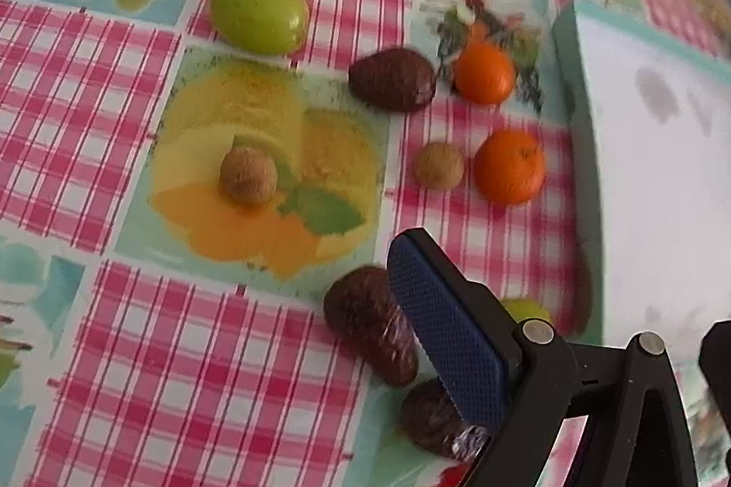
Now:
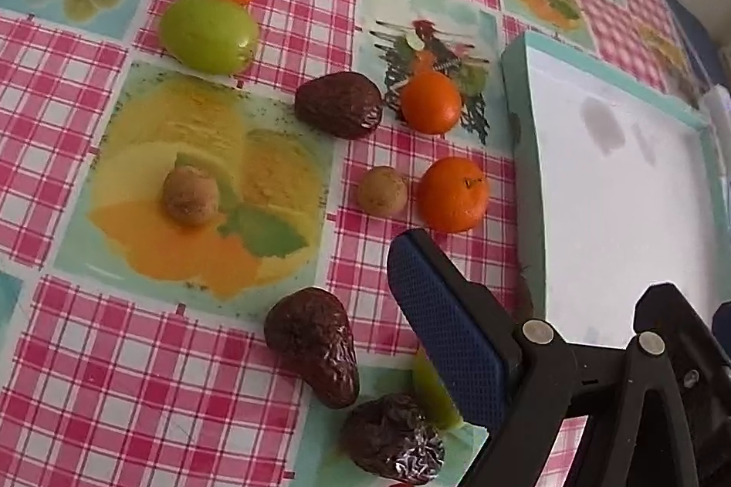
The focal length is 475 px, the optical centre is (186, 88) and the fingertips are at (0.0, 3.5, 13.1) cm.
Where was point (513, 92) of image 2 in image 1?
[566, 61]
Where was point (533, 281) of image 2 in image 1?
[591, 254]
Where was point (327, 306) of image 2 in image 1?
[385, 284]
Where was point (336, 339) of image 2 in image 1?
[395, 316]
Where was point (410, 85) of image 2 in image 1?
[462, 58]
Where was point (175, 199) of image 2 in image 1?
[233, 180]
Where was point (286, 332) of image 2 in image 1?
[344, 310]
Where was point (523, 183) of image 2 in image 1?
[579, 154]
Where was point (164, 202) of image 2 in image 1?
[223, 184]
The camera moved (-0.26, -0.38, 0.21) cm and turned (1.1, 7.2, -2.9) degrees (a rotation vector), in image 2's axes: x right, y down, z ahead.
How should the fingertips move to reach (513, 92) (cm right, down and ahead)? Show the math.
Match in image 1: (566, 61)
Lens distortion: too large to triangulate
Depth ≈ 25.2 cm
Right of the camera ≈ 21.0 cm
Down from the camera ≈ 0.2 cm
Offset = (right, down, depth) - fingertips = (21.0, 0.2, 25.2) - (0.0, 3.5, 13.1) = (21.0, -3.3, 12.1) cm
Between the fingers? no
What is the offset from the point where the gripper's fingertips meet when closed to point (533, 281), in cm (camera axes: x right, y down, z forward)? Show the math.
Match in image 1: (591, 254)
Lens distortion: too large to triangulate
Depth ≈ 17.9 cm
Right of the camera ≈ 17.7 cm
Down from the camera ≈ 9.8 cm
Offset = (right, down, depth) - fingertips = (17.7, 9.8, 17.9) - (0.0, 3.5, 13.1) = (17.7, 6.3, 4.8) cm
Between the fingers? no
